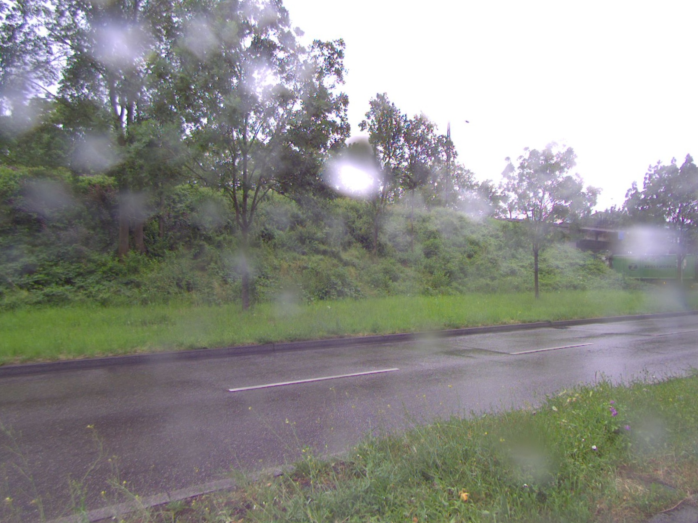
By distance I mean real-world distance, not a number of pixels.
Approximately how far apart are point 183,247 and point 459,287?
13.3 metres

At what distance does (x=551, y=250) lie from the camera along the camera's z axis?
33917 mm

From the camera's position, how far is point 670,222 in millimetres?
29263

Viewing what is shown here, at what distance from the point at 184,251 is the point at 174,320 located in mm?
7635

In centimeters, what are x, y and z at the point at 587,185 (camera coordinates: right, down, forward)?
(1081, -329, 1995)

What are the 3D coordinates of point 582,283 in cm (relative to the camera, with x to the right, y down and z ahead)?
(1466, 130, 2761)

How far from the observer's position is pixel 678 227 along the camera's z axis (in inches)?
1160

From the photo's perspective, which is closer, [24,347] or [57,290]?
[24,347]

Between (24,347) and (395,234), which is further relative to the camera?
(395,234)

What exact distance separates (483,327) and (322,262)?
9.40 meters

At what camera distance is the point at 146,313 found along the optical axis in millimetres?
12102

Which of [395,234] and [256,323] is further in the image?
[395,234]

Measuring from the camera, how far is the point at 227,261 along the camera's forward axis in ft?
59.7

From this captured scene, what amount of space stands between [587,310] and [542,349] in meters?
9.25

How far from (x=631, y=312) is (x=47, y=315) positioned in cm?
2046

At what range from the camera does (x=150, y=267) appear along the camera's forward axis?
666 inches

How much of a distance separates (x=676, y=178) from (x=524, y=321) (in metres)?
21.7

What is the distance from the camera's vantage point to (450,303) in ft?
53.2

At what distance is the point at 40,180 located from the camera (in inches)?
726

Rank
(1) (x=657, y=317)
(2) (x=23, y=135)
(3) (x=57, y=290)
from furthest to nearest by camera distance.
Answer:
(1) (x=657, y=317)
(2) (x=23, y=135)
(3) (x=57, y=290)

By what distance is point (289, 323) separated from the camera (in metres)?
11.8

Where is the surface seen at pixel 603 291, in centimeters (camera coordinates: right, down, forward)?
(1441, 164, 2483)

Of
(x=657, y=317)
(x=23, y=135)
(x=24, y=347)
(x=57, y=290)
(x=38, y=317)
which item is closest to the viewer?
(x=24, y=347)
